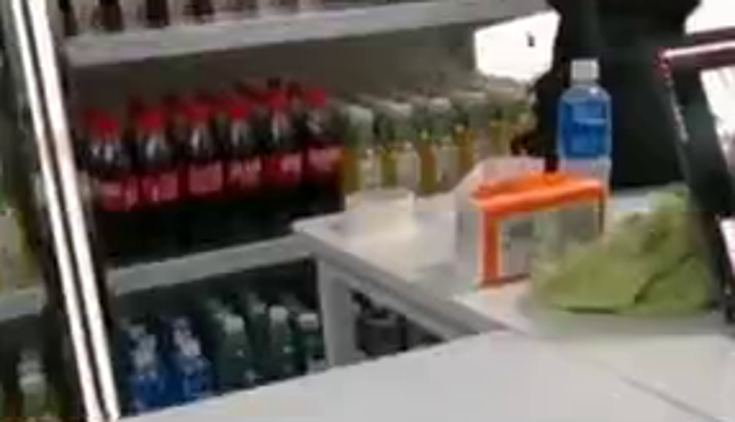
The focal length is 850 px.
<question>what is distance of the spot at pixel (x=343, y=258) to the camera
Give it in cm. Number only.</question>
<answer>112.0</answer>
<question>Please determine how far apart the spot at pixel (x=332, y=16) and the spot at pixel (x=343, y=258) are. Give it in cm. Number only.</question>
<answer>50.8</answer>
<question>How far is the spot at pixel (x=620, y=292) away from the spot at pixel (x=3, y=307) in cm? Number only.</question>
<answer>92.4</answer>
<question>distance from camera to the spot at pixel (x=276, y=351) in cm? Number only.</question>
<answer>147.4</answer>
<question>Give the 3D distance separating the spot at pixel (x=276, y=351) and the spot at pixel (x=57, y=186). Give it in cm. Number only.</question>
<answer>49.2</answer>
